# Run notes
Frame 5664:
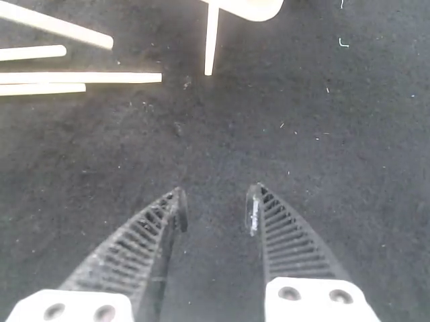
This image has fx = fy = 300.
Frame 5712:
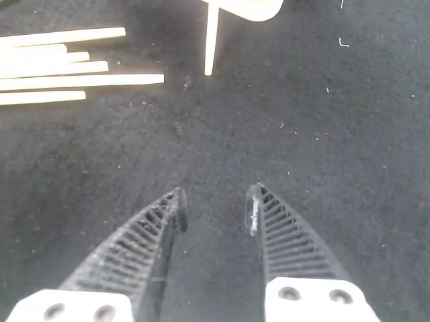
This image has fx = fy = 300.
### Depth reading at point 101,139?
97 mm

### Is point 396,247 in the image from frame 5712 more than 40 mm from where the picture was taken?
Yes

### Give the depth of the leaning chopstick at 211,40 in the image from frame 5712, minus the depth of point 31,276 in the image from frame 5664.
28 mm

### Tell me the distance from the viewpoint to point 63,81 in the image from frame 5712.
99 mm

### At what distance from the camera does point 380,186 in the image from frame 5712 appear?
107 mm

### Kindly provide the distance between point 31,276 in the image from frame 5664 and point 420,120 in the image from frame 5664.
141 mm

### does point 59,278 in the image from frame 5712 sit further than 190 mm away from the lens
No

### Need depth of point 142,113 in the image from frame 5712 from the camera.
101 mm

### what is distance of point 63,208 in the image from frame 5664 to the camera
90 mm

